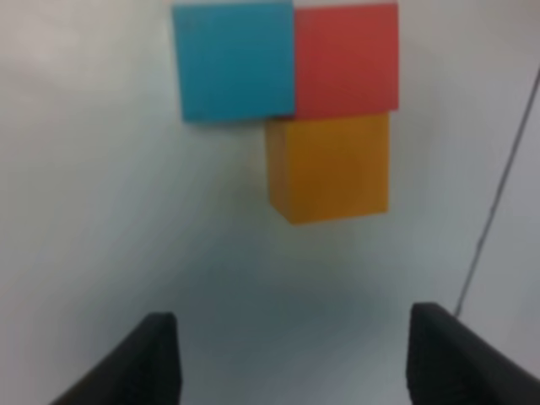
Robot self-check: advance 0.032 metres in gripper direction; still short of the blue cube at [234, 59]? Yes
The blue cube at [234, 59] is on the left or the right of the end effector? That's left.
